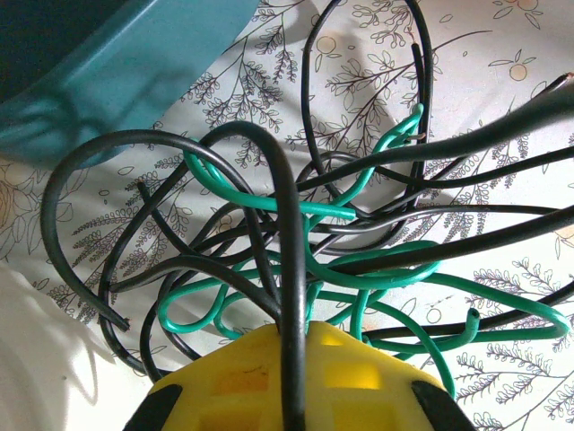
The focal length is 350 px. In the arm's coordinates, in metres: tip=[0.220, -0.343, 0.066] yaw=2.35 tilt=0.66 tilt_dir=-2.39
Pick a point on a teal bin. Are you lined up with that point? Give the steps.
Teal bin: pixel (91, 67)
Spot straight below the gripper: (296, 344)
Error right in the picture ≈ -0.056 m
Error up in the picture ≈ 0.075 m
Picture right, in the arm's axes = (cos(yaw), sin(yaw)) = (cos(2.35), sin(2.35)) = (-0.703, 0.711)
Picture up, in the arm's axes = (-sin(yaw), cos(yaw)) = (-0.711, -0.703)
Move = error right · picture right + error up · picture up = -0.056 · (-0.703, 0.711) + 0.075 · (-0.711, -0.703) = (-0.014, -0.093) m
Goal = tip + move = (0.220, -0.343) + (-0.014, -0.093) = (0.206, -0.436) m
Length of the move = √((-0.014)² + (-0.093)²) = 0.094 m
Lined up (within 0.02 m)? 0.094 ≥ 0.02, so no
